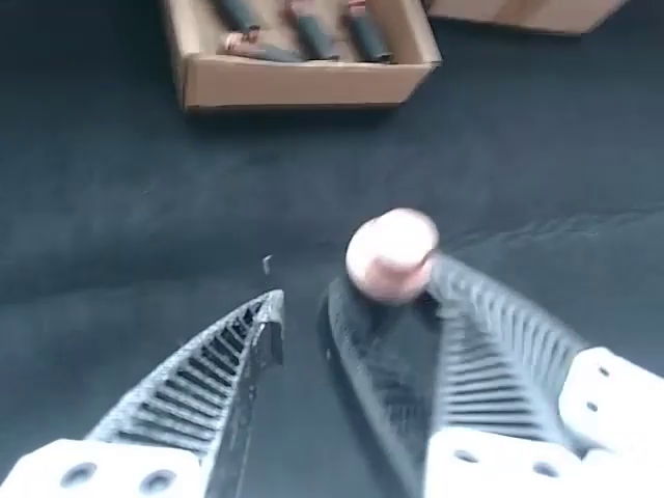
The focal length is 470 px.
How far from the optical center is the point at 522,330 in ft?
0.415

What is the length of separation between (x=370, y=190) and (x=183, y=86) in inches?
4.71

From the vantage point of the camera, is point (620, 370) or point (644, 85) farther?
point (644, 85)

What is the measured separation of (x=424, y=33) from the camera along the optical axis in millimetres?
290

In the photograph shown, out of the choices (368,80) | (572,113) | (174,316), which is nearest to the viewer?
(174,316)

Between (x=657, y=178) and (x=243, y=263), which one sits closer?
(x=243, y=263)

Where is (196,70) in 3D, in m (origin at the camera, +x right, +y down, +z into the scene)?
(-0.062, -0.086, 0.232)

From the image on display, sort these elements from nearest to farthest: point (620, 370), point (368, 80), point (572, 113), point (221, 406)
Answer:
point (221, 406)
point (620, 370)
point (368, 80)
point (572, 113)

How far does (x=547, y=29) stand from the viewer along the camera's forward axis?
0.403 meters

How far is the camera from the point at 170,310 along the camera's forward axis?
0.221 m

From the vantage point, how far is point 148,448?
75mm

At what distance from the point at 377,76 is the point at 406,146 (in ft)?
0.164

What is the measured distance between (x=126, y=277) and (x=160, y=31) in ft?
0.488

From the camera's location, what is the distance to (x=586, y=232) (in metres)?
0.329

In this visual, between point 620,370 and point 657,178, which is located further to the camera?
point 657,178

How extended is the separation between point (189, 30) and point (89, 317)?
0.146 meters

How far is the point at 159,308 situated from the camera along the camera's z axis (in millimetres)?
220

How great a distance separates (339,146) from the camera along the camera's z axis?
28.8 cm

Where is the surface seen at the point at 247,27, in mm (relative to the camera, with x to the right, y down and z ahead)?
(-44, -128, 280)

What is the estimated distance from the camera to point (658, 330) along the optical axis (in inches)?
12.48

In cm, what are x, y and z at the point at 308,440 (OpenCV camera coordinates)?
(-0.7, 9.3, 22.3)

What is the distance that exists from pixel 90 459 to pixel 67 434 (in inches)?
5.61

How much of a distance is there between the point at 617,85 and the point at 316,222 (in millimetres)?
321
